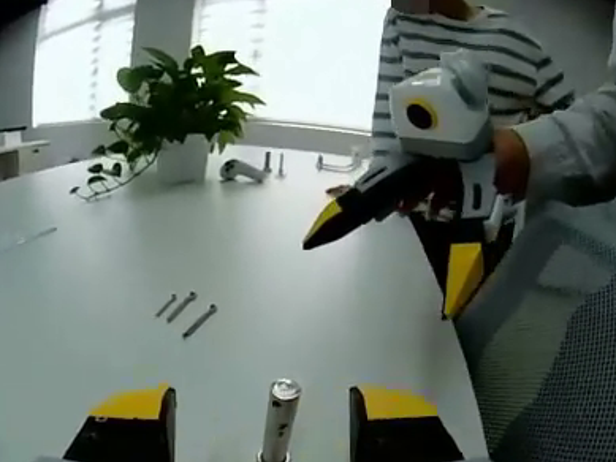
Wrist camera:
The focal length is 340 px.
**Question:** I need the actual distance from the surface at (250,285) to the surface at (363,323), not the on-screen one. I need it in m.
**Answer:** 0.127 m

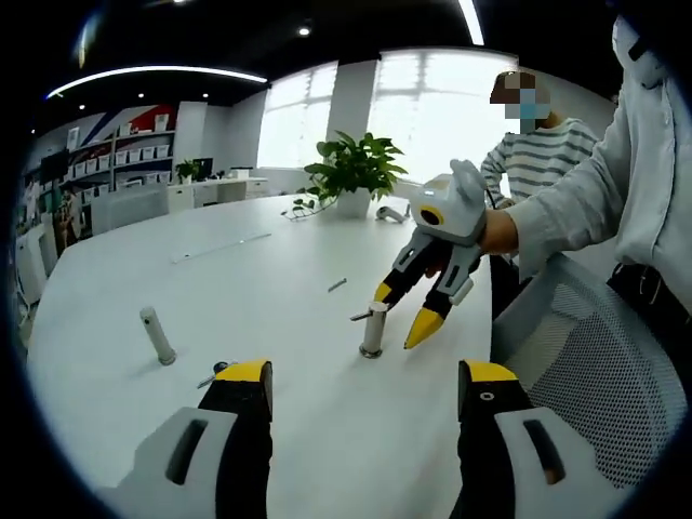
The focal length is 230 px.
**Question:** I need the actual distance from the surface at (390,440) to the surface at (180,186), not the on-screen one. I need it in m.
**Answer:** 3.102 m

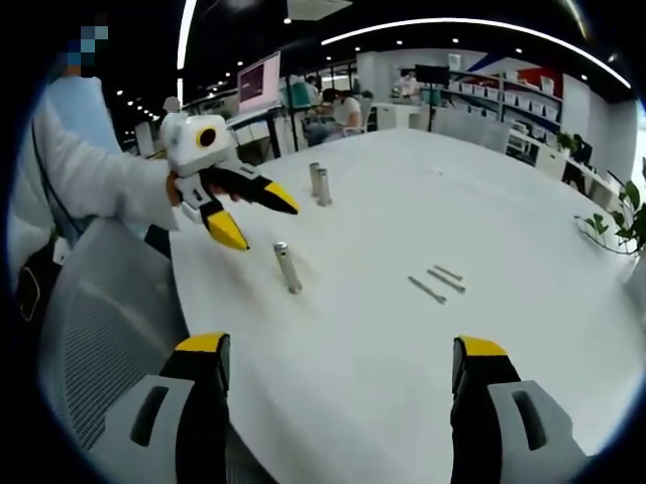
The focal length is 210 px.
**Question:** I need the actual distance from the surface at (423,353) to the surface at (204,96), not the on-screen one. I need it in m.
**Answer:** 5.695 m

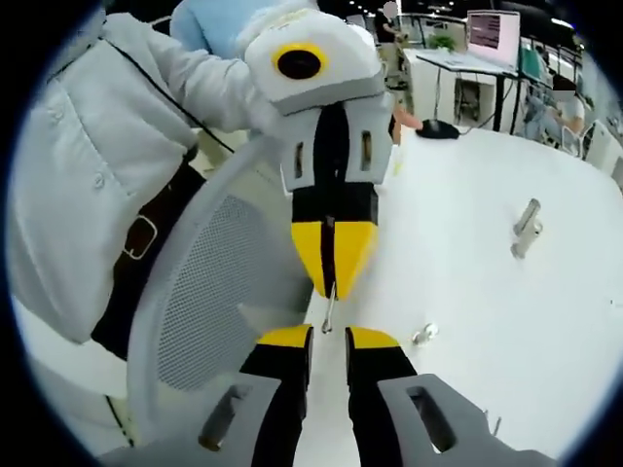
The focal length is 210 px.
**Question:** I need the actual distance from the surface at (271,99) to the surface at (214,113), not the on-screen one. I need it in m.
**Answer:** 0.183 m

